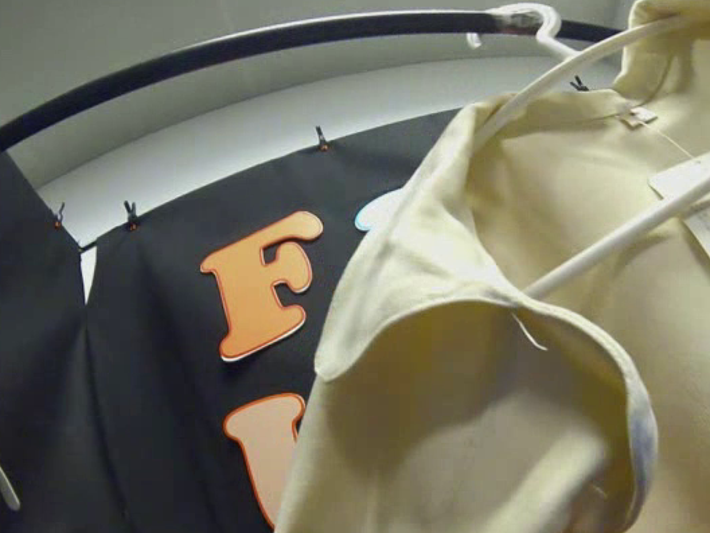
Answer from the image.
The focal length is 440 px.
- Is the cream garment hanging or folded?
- hanging
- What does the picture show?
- A cream garment on a white hanger hangs from a curved black rail, in front of a dark clipped-up sheet with colorful letters.
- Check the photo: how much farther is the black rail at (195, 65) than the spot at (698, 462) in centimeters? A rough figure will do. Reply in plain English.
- Something like 12 cm.
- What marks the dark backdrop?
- It has large cut-out letters on it, including an orange F with a darker outline.
